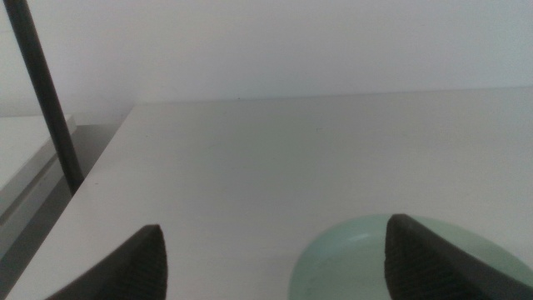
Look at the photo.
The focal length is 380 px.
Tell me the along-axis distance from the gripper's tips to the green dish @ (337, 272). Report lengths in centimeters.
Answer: approx. 15.1 centimeters
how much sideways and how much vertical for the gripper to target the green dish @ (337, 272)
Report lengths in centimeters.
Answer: right 5.4 centimeters, down 13.0 centimeters
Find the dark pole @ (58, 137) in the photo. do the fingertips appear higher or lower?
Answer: lower
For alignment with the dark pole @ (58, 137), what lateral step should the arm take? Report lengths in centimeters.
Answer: left 22.0 centimeters
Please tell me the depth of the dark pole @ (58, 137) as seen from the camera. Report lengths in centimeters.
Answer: approx. 39.5 centimeters
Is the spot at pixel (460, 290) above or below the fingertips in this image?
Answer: below
